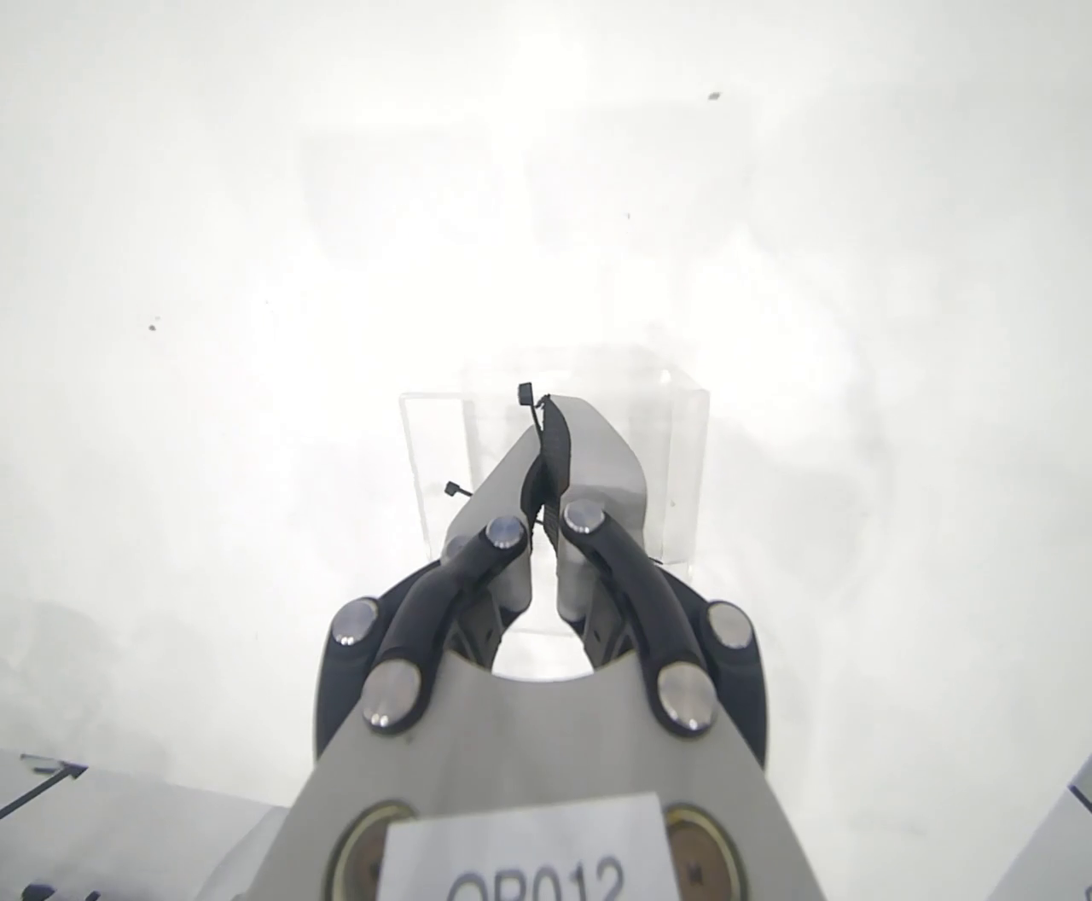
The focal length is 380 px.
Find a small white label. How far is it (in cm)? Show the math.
Location: (604, 849)
Edges: (386, 847), (668, 847)
Span in the image = 668 - 386 = 282 px
Real span: about 3.2 cm
Depth = focal length * real span / span in the image = 380 * 3.2 / 282 = 4.3 cm
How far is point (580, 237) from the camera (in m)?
0.131
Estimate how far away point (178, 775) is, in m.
0.303
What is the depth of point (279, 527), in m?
0.197
